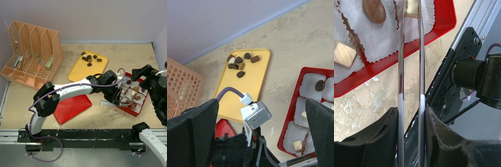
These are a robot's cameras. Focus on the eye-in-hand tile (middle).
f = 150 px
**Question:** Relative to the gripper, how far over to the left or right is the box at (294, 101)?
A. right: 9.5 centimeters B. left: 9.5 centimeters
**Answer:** A.

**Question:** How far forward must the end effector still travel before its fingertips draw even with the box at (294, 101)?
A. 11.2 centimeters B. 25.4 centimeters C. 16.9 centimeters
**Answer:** C.

